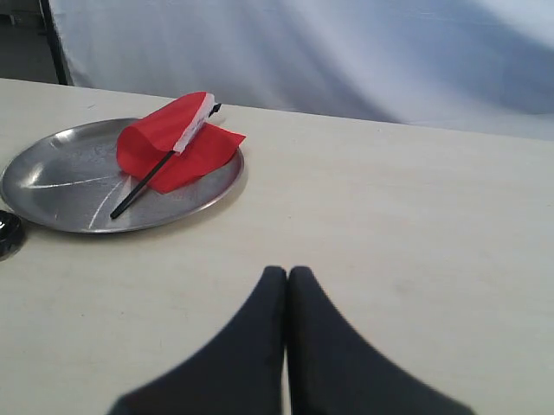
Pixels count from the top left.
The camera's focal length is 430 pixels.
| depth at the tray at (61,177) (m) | 0.483 |
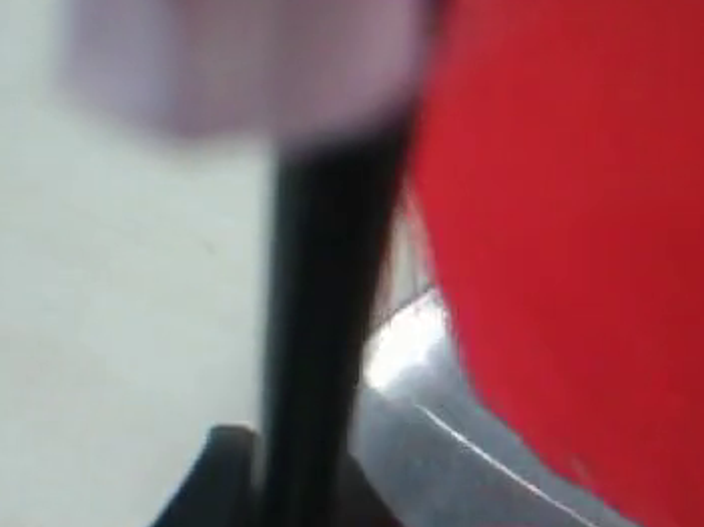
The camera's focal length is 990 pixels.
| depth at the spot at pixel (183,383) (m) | 0.323 |
